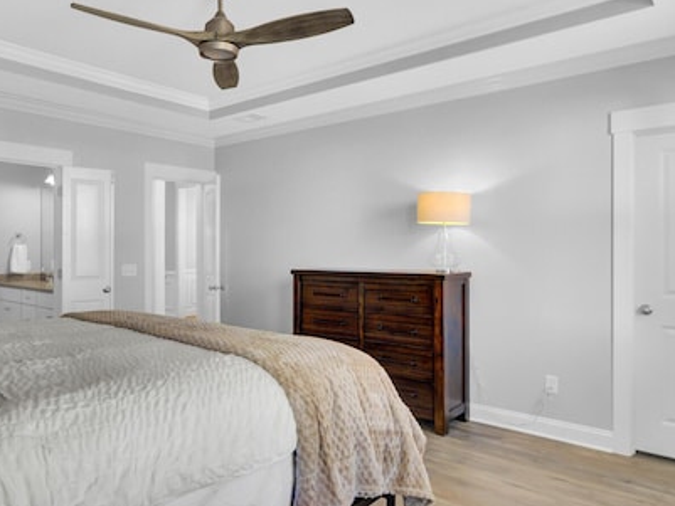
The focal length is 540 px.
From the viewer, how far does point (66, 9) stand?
9.70 ft

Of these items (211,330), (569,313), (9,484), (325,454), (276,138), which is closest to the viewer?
(9,484)

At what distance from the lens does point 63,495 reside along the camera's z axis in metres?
1.16

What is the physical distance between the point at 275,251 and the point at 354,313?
1480mm

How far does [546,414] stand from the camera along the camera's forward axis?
3.85 metres

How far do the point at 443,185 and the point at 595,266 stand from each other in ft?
3.91

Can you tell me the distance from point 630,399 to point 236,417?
288 cm

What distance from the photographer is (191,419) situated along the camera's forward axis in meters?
1.50

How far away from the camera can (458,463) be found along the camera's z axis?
3.30 metres

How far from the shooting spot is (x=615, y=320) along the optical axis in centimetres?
361

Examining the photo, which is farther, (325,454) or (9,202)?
(9,202)

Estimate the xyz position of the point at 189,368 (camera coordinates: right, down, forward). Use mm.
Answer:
(-484, 377, 1712)

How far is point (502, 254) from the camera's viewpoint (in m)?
4.05

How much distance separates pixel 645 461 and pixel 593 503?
32.8 inches

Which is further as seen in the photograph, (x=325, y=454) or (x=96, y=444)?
(x=325, y=454)

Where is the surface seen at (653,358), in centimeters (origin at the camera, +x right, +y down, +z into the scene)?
(190, 65, 356)

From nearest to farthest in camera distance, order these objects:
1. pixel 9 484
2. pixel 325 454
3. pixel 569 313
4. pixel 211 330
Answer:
pixel 9 484 → pixel 325 454 → pixel 211 330 → pixel 569 313

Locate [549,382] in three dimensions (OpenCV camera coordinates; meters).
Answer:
(1.40, 0.87, 3.84)

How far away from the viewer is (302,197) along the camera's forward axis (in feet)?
16.8

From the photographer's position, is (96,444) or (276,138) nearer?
(96,444)

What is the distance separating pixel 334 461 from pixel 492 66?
292cm

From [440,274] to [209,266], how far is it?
8.95 feet

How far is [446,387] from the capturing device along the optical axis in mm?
3813
